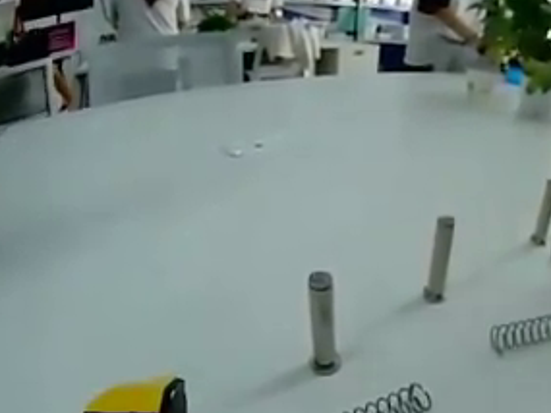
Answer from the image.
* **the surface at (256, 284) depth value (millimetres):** 280
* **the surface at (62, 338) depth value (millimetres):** 231
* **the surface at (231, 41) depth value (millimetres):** 1119
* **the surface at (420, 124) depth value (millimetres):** 677
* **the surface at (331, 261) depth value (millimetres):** 302
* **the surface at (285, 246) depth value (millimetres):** 325
